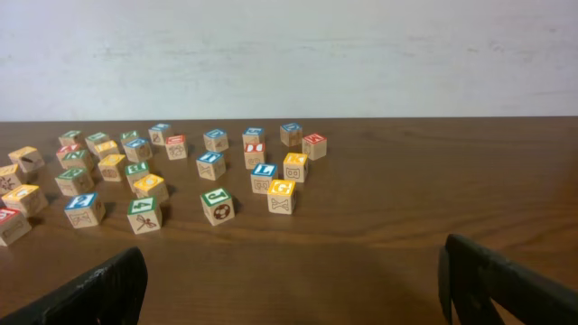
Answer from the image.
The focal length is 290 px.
Q: Looking at the image, are the gripper's fingertips to the left or to the right of the pale block at (215, 199)?
A: Right
Q: Moving the gripper 30 cm ahead, are its fingertips carried past the pale block at (215, 199)?
A: Yes
Q: Given the fingertips' 20 cm straight-line range, does the yellow block at (282, 188) lie in range?
A: No
